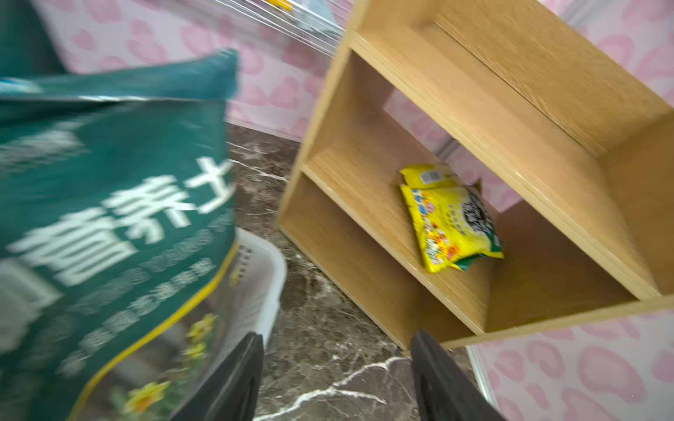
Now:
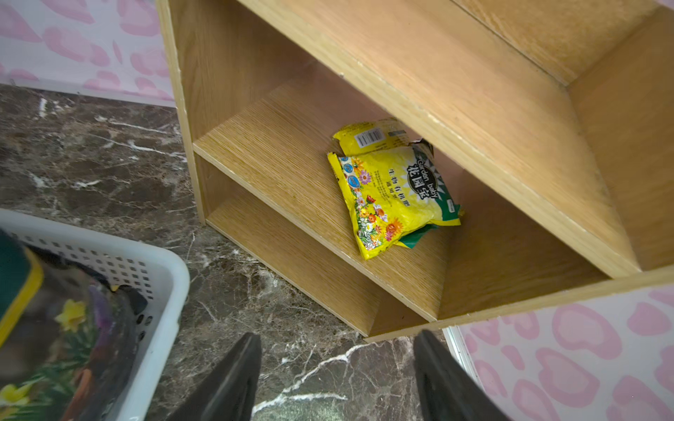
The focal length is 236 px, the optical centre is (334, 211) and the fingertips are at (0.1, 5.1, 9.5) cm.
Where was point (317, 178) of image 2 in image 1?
[389, 203]
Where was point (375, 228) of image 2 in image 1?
[439, 248]
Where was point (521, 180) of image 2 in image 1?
[576, 221]
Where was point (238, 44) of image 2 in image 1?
[352, 98]
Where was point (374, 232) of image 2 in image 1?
[438, 252]
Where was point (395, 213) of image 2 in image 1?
[454, 239]
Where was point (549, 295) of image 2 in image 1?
[588, 312]
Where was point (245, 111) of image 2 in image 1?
[336, 145]
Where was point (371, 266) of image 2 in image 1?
[432, 279]
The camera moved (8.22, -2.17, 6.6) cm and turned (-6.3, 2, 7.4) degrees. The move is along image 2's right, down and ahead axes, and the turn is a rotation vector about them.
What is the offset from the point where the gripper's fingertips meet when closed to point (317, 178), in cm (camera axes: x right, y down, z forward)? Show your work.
Match in image 1: (389, 203)
Lens distortion: small
Corrected for the turn = (389, 203) rotated by (6.3, -2, -7.4) degrees = (378, 170)
Disparity in x = 378 - 317 = 61 px
Pixels from centre = 378 - 334 = 44 px
Depth = (focal length · move right - pixels from centre · move ahead) / disparity = (236 · 8.22 - 44 · 6.6) / 61 = (1939.92 - 290.4) / 61 = 1649.52 / 61 = 27.0 cm
Right of the camera ≈ -1.9 cm
Down from the camera ≈ -3.6 cm
From the fingertips = (right, down, depth) - fingertips = (-1.9, -3.6, 27.0) - (0.1, 5.1, 9.5) = (-2.0, -8.7, 17.5) cm
Between the fingers? no
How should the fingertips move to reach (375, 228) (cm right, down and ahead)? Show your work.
Match in image 1: (439, 248)
Lens distortion: small
Corrected for the turn = (439, 248) rotated by (6.3, -2, -7.4) degrees = (431, 209)
Disparity in x = 431 - 375 = 56 px
Pixels from centre = 431 - 334 = 97 px
Depth = (focal length · move right - pixels from centre · move ahead) / disparity = (236 · 8.22 - 97 · 6.6) / 56 = (1939.92 - 640.2) / 56 = 1299.72 / 56 = 23.2 cm
Right of the camera ≈ 4.0 cm
Down from the camera ≈ 1.5 cm
From the fingertips = (right, down, depth) - fingertips = (4.0, 1.5, 23.2) - (0.1, 5.1, 9.5) = (3.9, -3.6, 13.7) cm
Between the fingers? no
